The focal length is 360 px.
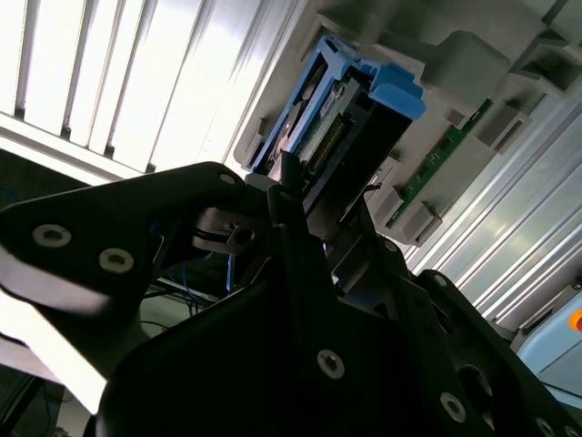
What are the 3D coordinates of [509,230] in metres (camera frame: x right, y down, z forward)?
(0.231, 0.015, 0.375)

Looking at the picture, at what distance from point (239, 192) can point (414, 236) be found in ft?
0.886

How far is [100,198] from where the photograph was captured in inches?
3.19

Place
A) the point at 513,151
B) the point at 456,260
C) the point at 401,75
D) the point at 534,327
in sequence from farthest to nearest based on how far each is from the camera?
the point at 534,327 > the point at 456,260 > the point at 513,151 > the point at 401,75

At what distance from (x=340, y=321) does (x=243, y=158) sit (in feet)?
0.869

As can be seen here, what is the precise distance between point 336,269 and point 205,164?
0.197 feet

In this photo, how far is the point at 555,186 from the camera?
13.70 inches

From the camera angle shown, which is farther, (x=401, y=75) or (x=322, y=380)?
(x=401, y=75)

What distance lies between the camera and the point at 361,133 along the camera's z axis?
0.125 m

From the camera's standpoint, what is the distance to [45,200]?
0.241 ft

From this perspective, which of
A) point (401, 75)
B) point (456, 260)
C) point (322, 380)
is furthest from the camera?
point (456, 260)

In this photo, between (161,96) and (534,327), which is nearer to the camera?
(161,96)

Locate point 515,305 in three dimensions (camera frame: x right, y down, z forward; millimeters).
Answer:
(270, 107, 427)

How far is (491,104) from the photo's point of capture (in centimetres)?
27.5

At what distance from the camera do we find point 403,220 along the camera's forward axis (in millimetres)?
355

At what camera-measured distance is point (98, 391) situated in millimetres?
64

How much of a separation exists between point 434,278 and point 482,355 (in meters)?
0.028

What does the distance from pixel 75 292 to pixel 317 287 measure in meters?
0.049

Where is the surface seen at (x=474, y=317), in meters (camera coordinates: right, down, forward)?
(0.055, 0.030, 0.106)

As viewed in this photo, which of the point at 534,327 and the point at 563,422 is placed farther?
the point at 534,327

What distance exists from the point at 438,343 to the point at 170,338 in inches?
2.34

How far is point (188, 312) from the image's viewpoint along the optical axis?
136.1cm

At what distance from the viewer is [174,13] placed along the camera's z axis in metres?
0.274
